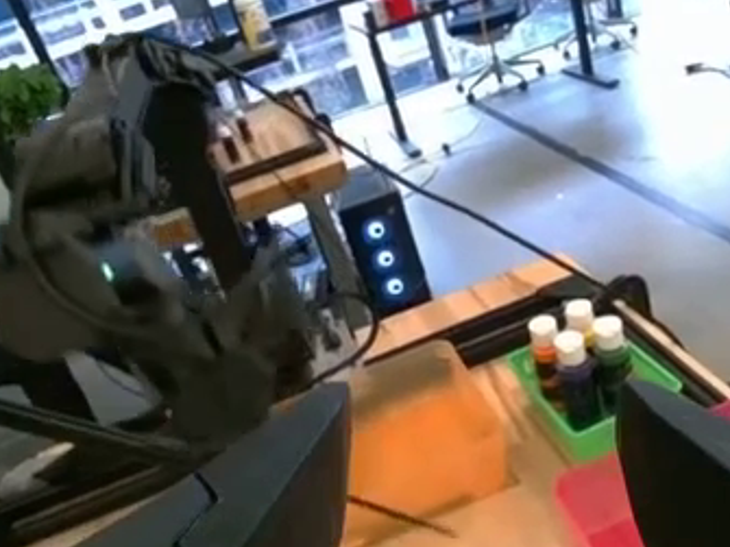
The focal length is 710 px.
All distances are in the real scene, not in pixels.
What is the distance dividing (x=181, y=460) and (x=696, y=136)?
3.376 m

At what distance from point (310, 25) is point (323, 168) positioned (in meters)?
3.152

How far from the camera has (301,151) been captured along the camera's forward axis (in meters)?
1.953

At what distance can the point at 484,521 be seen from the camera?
617 mm

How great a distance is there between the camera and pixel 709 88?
4050 mm

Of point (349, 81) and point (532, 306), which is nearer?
point (532, 306)

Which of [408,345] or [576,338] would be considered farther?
[408,345]

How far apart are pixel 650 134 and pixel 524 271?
3.073m

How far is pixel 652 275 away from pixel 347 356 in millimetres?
1879

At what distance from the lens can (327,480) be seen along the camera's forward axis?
90 millimetres

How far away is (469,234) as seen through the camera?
3.269 metres

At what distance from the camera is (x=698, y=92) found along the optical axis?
4.025 meters

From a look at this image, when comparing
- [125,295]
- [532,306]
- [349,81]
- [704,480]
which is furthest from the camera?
[349,81]

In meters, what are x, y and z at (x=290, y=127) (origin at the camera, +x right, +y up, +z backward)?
(-0.214, 0.432, -2.159)

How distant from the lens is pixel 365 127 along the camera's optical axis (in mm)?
4971

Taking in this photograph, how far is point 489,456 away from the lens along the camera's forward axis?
619 mm

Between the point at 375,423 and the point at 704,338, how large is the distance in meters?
1.614

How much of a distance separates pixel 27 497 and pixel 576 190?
2.927 m

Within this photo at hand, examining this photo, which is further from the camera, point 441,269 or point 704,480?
point 441,269

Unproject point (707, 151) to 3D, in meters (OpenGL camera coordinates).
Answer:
(1.624, 0.581, -3.262)

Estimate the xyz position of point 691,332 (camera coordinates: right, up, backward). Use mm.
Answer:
(1005, -180, -2102)

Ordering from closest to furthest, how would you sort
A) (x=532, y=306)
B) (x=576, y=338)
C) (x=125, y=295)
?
1. (x=125, y=295)
2. (x=576, y=338)
3. (x=532, y=306)

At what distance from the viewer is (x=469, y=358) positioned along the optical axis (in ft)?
2.709
